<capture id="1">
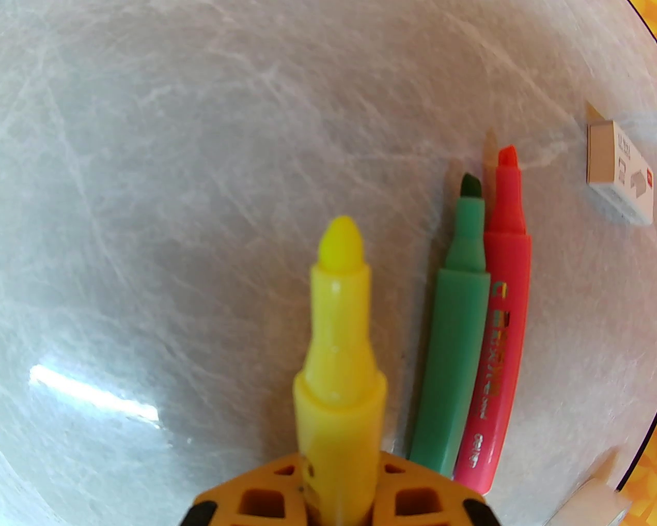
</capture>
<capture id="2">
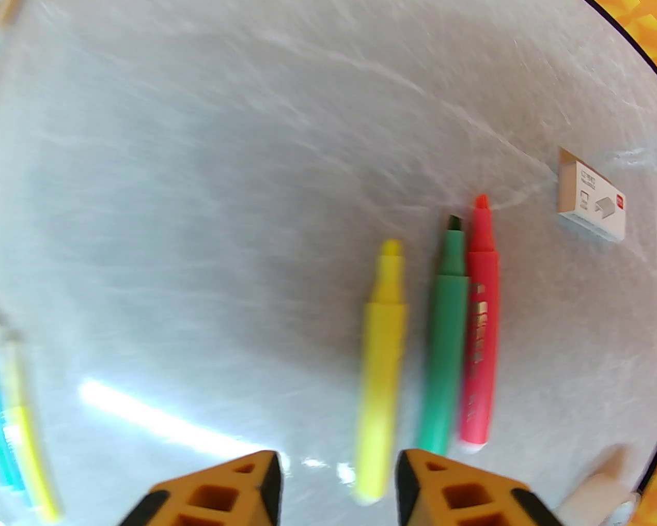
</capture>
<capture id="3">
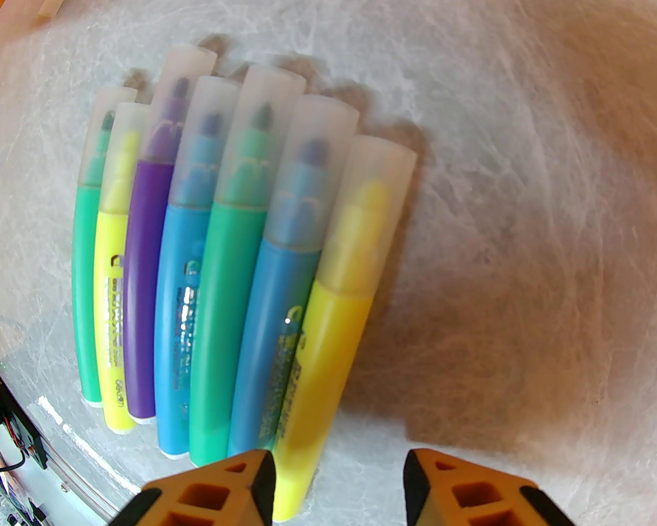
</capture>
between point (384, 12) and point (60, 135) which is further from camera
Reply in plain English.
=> Point (60, 135) is the farther one.
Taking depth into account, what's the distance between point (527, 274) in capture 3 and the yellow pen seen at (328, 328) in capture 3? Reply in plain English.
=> 5.3 centimetres
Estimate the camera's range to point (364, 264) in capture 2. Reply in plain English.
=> 14.5 centimetres.
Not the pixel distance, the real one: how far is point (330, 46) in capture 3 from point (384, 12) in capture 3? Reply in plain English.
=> They're about 1.9 centimetres apart.
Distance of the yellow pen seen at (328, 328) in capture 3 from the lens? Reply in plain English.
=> 8.0 centimetres, roughly.
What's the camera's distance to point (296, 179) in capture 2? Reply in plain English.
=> 14.2 centimetres.
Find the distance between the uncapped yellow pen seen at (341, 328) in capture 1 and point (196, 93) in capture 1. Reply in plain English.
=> 6.4 centimetres
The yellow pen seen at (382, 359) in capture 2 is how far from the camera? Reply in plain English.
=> I'd say 13.3 centimetres.
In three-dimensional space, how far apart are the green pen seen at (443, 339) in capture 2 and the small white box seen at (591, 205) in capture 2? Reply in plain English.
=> Somewhere around 11.5 centimetres.
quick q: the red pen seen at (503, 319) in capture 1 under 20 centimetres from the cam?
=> Yes
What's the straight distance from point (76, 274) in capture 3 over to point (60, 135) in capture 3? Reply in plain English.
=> 6.9 centimetres
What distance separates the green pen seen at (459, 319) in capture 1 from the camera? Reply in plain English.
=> The camera is 8.4 centimetres from the green pen seen at (459, 319) in capture 1.
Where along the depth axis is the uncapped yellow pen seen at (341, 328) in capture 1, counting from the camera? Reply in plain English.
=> 5.3 centimetres.
